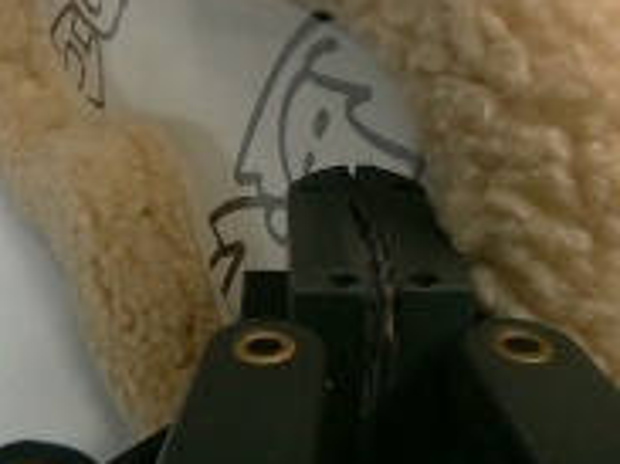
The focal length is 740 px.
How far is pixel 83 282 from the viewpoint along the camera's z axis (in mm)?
154

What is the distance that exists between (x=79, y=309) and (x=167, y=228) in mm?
29

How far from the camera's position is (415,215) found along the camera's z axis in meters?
0.094

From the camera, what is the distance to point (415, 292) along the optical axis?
79 millimetres

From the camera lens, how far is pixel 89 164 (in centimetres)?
15.8

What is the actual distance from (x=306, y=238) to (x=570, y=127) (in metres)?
0.033

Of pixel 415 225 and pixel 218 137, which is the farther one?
pixel 218 137

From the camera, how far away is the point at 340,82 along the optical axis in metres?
0.102

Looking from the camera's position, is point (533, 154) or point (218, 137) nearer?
point (533, 154)

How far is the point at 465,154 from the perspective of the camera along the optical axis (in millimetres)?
87

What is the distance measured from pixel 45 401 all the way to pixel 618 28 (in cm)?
13.6

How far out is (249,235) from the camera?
0.132 meters

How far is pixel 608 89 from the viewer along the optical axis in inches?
3.20

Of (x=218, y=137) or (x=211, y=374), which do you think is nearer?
(x=211, y=374)

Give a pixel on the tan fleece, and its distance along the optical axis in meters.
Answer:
(513, 18), 0.082 meters

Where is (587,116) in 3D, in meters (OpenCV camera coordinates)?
(0.030, -0.013, 0.082)

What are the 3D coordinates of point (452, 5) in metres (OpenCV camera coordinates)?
(0.016, -0.026, 0.083)

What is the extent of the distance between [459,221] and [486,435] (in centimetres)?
2.9
